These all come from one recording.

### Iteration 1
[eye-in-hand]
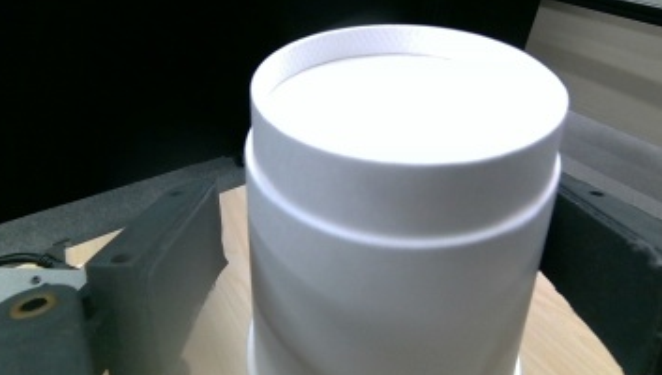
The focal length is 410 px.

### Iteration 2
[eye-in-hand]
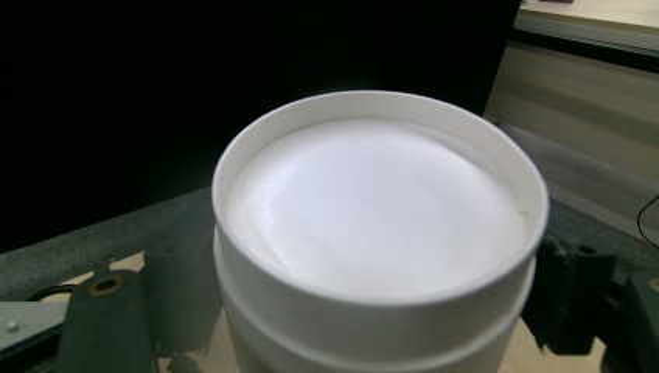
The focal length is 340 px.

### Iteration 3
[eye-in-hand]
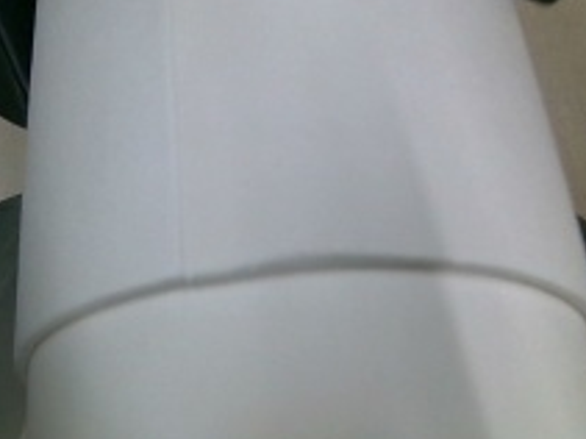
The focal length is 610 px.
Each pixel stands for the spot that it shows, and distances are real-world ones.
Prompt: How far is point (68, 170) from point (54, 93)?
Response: Approx. 1.1cm.

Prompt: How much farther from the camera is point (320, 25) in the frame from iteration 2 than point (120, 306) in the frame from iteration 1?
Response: 96.3cm.

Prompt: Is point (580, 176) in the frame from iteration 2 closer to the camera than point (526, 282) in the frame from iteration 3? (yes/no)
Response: No.

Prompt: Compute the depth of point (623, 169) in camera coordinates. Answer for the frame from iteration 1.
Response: Approx. 164.2cm.

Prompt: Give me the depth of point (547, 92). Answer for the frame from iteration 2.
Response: Approx. 141.6cm.

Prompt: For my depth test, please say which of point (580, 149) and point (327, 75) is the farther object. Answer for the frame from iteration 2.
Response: Point (580, 149).

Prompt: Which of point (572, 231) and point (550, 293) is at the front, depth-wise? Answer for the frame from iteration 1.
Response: Point (572, 231).

